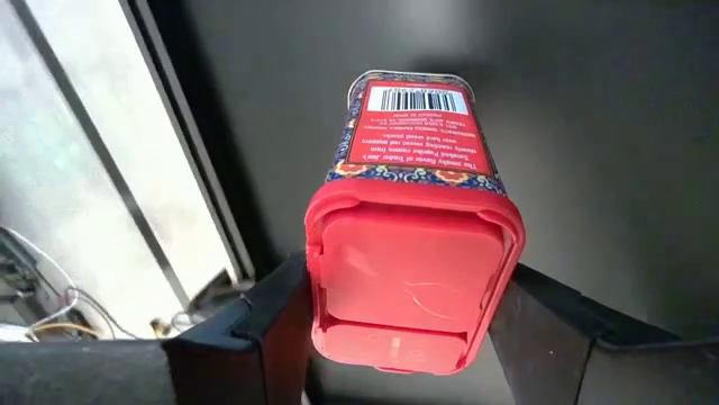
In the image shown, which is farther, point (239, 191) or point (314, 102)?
point (239, 191)

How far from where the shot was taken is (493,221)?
2.81 inches

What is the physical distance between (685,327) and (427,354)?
0.21m

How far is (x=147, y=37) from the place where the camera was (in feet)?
0.66

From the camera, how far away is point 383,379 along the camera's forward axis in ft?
1.04

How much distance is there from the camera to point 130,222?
30.9 cm

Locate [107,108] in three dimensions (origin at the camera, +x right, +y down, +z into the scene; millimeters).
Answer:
(-180, -69, 253)

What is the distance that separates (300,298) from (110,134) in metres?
0.26

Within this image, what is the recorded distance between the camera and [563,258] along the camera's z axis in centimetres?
21.7

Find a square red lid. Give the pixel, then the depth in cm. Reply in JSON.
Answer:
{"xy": [410, 226], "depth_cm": 7.2}

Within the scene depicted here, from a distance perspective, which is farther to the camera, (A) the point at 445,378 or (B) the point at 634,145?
(A) the point at 445,378

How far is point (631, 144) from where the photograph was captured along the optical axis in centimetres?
17.8

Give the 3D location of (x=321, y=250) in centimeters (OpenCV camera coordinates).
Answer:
(-0.9, 1.0, 8.0)

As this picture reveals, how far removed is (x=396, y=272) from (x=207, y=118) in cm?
20.9

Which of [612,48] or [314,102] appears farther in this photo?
[314,102]

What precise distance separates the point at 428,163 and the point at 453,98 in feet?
0.13

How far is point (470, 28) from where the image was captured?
17.5 centimetres

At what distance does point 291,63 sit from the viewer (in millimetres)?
208
